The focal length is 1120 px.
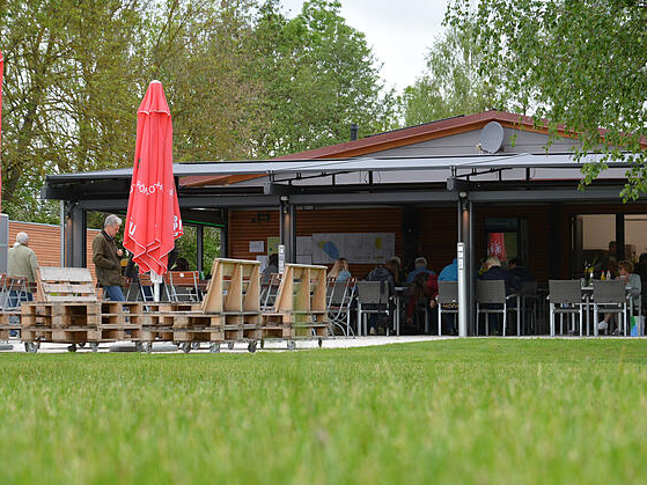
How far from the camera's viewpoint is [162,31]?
32936 mm

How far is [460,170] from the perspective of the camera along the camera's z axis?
20451 mm

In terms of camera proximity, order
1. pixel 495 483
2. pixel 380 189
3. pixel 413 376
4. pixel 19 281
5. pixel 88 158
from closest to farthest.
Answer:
pixel 495 483
pixel 413 376
pixel 19 281
pixel 380 189
pixel 88 158

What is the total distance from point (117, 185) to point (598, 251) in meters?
10.3

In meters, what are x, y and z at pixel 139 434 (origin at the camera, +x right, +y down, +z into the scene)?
(-0.50, 0.53, 3.10)

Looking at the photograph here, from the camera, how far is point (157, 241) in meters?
14.2

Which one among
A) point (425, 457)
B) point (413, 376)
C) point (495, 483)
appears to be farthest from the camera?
point (413, 376)

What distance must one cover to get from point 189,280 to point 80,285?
8.35 metres

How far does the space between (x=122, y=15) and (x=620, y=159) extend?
20272 mm

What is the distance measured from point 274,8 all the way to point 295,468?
153 ft

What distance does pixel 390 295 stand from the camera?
801 inches

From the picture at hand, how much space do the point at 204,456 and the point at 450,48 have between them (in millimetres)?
46776

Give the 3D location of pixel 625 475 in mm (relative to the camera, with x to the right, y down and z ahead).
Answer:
(586, 452, 2153)

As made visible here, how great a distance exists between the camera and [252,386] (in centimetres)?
535

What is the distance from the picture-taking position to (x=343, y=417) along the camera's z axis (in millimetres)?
3367

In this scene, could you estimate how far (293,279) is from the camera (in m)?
14.2

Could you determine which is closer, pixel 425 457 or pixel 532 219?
pixel 425 457

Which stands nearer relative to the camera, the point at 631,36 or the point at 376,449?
the point at 376,449

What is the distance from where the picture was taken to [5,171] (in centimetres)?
2946

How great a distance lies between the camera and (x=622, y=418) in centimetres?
325

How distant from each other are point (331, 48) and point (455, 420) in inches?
1894

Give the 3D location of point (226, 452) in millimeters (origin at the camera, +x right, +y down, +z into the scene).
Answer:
(-225, 486, 2608)

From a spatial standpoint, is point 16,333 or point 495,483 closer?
point 495,483
